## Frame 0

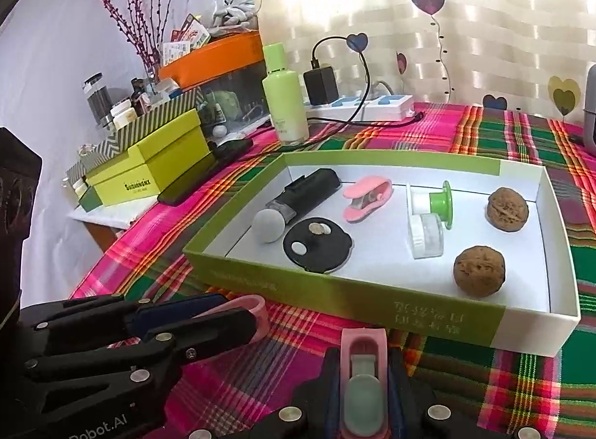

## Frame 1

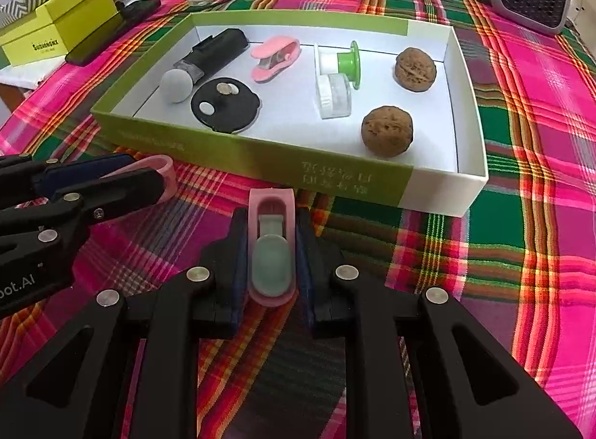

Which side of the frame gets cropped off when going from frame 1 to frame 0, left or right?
right
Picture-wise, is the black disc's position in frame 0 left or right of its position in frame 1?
right
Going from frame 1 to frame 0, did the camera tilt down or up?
up
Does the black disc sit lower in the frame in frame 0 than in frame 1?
yes
